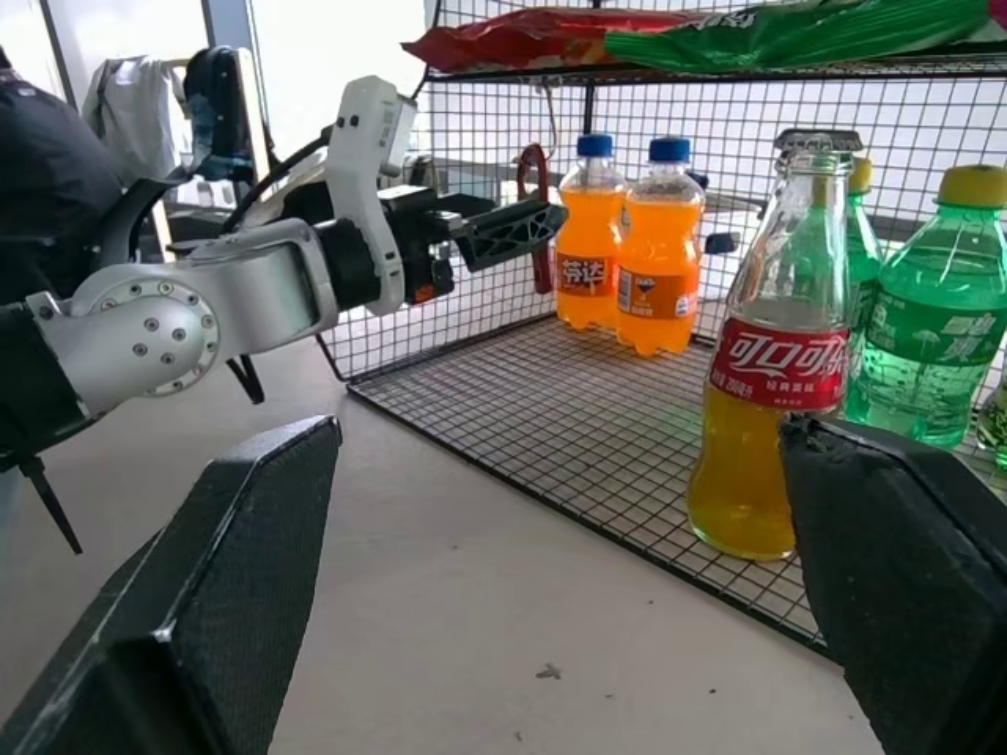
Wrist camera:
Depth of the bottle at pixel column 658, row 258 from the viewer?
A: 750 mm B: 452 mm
B
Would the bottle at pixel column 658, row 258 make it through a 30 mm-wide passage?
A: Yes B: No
B
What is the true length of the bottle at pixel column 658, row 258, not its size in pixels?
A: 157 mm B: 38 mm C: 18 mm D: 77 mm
A
